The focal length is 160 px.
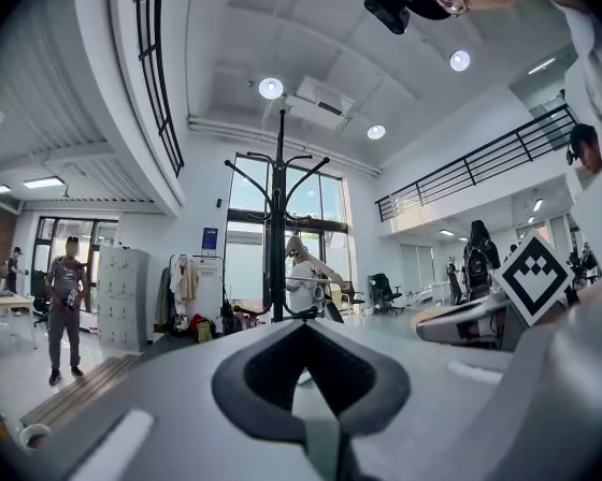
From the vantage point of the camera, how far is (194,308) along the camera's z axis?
2.624 meters

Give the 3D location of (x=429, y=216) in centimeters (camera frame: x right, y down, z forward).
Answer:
(323.9, -59.6, 343.6)

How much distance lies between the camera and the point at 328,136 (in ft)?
15.165

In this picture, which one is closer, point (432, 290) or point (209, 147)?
point (209, 147)

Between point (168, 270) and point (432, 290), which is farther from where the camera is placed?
point (432, 290)

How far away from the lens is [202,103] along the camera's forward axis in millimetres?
2954

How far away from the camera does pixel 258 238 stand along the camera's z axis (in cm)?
373.4

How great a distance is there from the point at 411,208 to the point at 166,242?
5.909 meters

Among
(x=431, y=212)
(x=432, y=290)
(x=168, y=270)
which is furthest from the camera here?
(x=432, y=290)

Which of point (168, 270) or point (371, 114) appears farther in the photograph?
point (371, 114)

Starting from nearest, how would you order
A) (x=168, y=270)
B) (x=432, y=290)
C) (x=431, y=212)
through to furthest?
1. (x=168, y=270)
2. (x=431, y=212)
3. (x=432, y=290)

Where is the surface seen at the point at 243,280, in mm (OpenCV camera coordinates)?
(-1245, 879, 3358)

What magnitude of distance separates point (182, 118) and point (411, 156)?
6.073 metres

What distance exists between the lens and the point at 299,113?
11.361ft

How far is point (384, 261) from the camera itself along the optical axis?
469.2 cm

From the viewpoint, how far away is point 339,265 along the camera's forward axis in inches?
179.14

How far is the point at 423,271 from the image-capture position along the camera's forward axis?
5.124 m

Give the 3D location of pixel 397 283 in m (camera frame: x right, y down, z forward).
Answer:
(3.094, 1.419, 4.699)

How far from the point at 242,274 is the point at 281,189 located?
3.185 m

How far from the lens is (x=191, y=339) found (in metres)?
2.213

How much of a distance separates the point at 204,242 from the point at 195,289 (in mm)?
954

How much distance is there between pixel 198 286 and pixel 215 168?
2.712m

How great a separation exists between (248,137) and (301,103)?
1.553 metres
